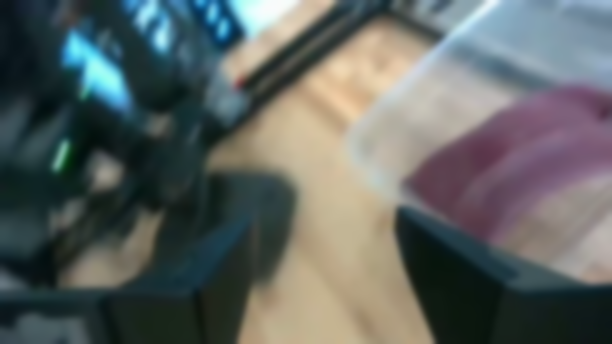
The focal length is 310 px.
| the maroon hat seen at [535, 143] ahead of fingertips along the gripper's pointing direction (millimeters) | 124 |
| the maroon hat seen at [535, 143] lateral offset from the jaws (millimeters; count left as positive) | -159 |
